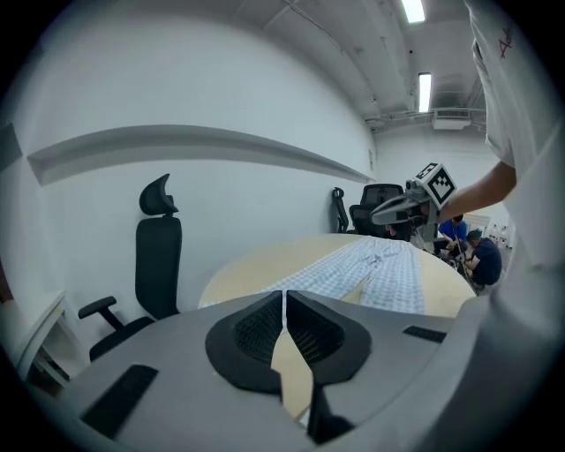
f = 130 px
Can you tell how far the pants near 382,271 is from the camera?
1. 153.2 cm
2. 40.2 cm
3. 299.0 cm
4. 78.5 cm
2
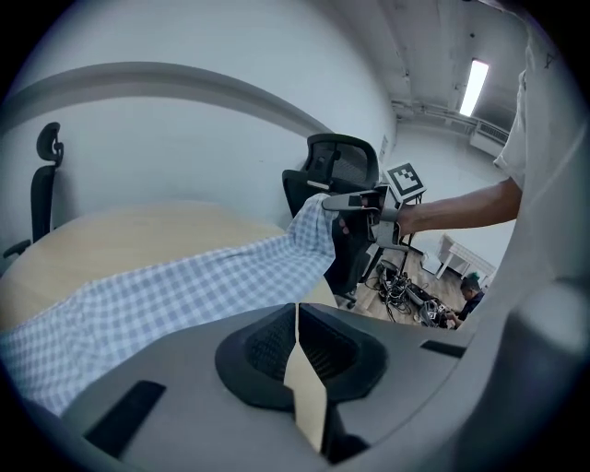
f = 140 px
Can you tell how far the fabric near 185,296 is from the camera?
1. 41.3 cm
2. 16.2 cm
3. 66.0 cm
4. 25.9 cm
2
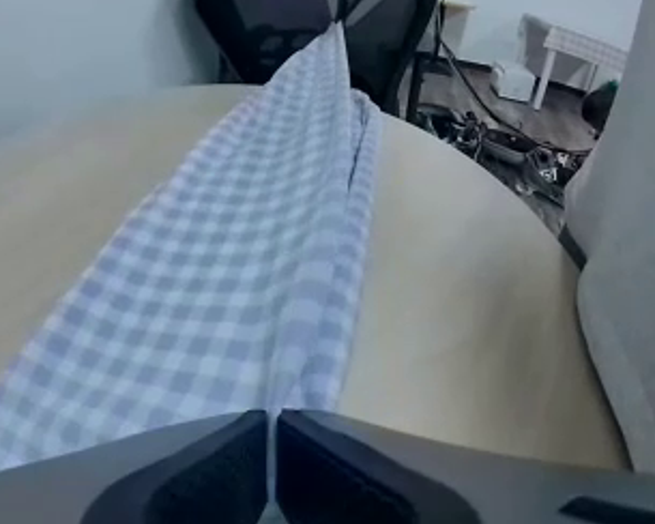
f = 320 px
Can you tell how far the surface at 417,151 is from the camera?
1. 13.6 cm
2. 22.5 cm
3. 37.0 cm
3
